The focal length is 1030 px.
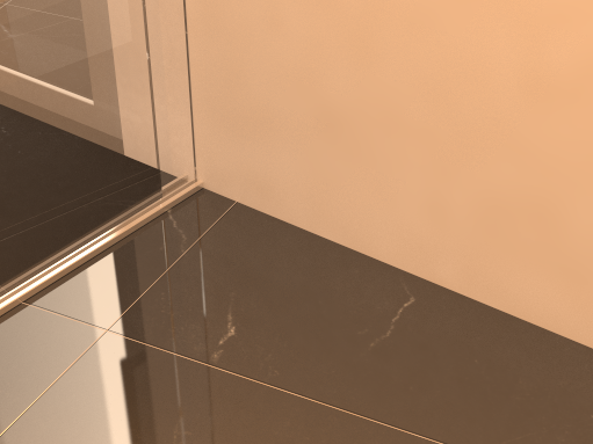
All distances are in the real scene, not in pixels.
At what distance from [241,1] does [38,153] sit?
573 mm

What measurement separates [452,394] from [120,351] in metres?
0.70

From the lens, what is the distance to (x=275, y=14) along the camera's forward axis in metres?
2.31

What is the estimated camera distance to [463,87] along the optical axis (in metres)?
2.09

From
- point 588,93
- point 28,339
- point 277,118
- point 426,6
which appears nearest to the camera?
point 588,93

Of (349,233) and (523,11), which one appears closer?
(523,11)

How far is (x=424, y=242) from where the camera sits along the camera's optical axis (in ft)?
7.69

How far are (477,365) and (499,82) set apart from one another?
0.58 m

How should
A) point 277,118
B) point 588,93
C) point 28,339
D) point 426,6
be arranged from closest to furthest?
point 588,93 → point 426,6 → point 28,339 → point 277,118

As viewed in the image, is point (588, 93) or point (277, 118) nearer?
point (588, 93)

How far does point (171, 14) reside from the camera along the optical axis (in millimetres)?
2427

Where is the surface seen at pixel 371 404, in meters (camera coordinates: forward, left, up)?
(2.04, -0.15, -0.36)

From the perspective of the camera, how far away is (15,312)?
2.29 m

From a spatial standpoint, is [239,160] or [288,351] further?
[239,160]

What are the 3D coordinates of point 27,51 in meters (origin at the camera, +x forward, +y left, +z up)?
(2.11, 0.55, 0.35)

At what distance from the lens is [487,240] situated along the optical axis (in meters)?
2.23

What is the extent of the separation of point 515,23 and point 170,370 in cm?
98

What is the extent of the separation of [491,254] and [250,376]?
23.2 inches

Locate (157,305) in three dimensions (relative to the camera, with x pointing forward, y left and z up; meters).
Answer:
(2.31, 0.31, -0.19)

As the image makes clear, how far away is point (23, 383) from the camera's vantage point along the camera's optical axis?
2.09 m

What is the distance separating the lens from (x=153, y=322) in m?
2.26

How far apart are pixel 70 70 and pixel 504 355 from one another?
1109mm

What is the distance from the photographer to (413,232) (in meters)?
2.35
